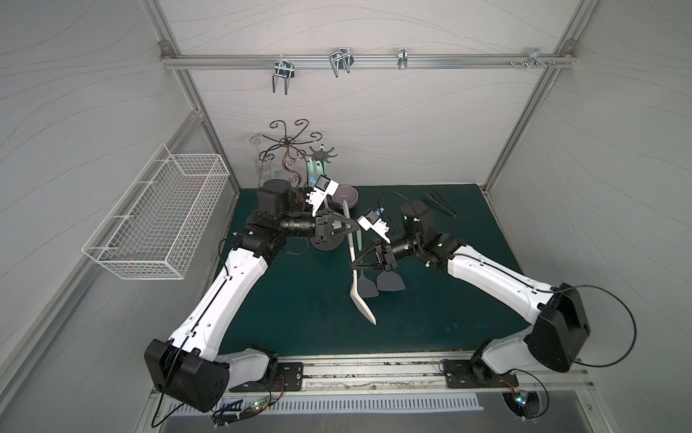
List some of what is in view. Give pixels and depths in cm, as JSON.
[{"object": "black tongs", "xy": [447, 208], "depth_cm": 115.9}, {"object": "bronze swirl mug tree", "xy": [294, 162], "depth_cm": 101.7}, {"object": "grey utensil rack stand", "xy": [321, 154], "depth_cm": 76.6}, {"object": "clear wine glass", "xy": [265, 168], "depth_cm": 100.2}]
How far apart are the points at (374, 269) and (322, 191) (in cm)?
22.6
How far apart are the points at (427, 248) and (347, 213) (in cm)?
19.9
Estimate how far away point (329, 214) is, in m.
0.579
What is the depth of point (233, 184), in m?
1.212
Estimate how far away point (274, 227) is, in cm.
54.9
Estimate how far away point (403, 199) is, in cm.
55.9
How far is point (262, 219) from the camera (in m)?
0.548
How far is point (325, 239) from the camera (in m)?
0.591
